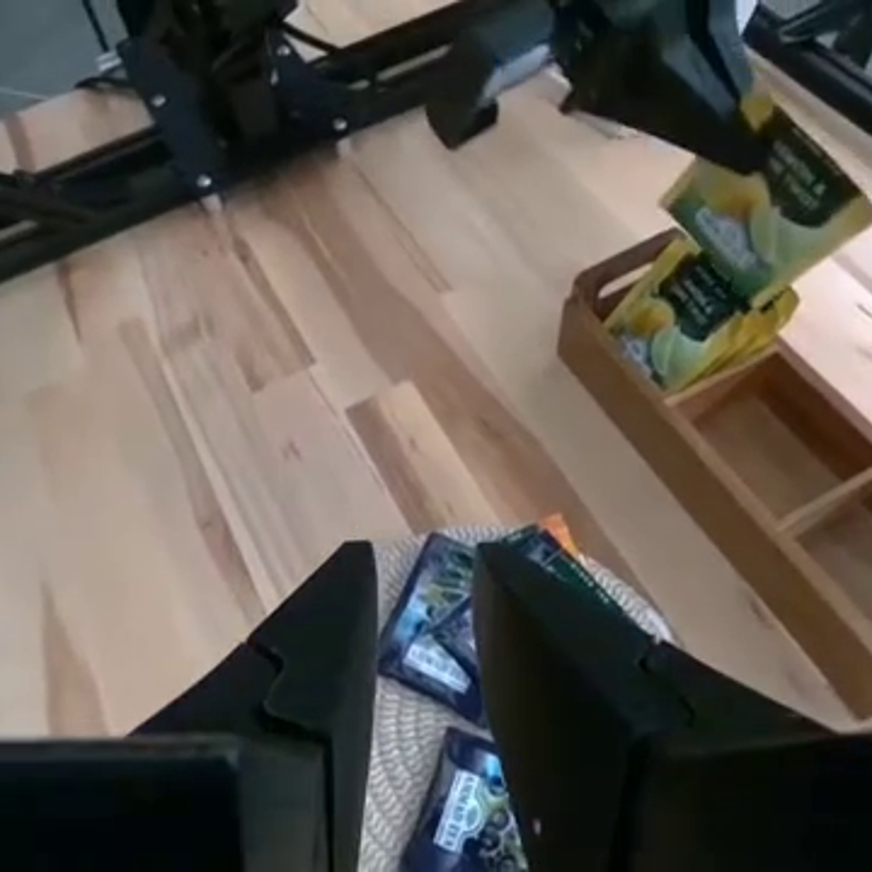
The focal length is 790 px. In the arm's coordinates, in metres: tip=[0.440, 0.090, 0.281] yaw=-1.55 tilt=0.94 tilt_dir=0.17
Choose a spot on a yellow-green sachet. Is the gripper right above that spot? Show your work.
Yellow-green sachet: pixel (764, 199)
Where the gripper would land: (508, 820)
Gap right in the image ≈ 0.125 m
Gap up in the image ≈ 0.200 m
Image right, in the arm's axes = (cos(yaw), sin(yaw)) = (cos(-1.55), sin(-1.55)) = (0.021, -1.000)
Image up, in the arm's axes = (-sin(yaw), cos(yaw)) = (1.000, 0.021)
Move = gap right × image right + gap up × image up = 0.125 × (0.021, -1.000) + 0.200 × (1.000, 0.021) = (0.203, -0.121) m
Target = tip + move = (0.440, 0.090) + (0.203, -0.121) = (0.643, -0.031) m
Length of the move = √(0.203² + (-0.121)²) = 0.236 m
Lined up (within 0.02 m)? 0.236 ≥ 0.02, so no
